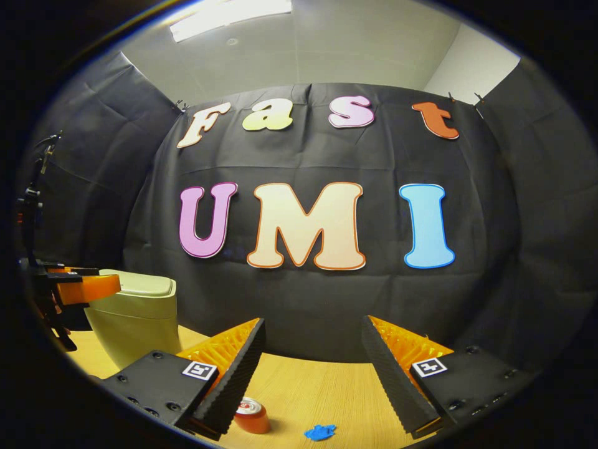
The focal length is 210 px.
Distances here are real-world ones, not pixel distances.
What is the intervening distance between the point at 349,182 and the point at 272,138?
1.213 ft

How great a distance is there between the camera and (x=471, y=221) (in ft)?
1.597

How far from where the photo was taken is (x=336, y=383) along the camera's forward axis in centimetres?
34.1

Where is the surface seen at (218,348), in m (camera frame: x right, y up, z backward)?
(-0.047, -0.077, -0.088)

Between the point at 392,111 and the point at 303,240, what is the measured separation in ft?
2.375

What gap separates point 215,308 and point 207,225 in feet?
1.072

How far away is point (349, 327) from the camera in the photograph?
0.484 m

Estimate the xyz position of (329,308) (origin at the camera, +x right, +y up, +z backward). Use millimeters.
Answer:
(81, -256, -508)

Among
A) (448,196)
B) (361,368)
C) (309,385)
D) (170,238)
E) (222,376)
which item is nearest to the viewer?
(222,376)

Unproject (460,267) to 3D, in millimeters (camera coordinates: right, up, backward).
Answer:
(478, -131, -455)

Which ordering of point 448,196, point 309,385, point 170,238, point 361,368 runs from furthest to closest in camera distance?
point 170,238 > point 448,196 > point 361,368 > point 309,385

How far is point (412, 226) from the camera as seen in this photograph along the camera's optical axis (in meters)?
0.523

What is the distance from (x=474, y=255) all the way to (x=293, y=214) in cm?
59.1

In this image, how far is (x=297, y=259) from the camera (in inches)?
21.89

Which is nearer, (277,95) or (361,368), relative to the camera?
(361,368)

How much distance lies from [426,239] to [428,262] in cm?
7.5

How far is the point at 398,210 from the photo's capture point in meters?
0.546

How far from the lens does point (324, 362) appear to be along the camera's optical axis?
474 mm

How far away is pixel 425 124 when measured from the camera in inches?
25.33

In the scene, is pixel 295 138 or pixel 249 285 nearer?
pixel 249 285

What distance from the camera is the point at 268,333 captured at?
0.530 m

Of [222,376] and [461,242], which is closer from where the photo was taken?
[222,376]

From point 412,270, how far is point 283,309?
0.386 meters
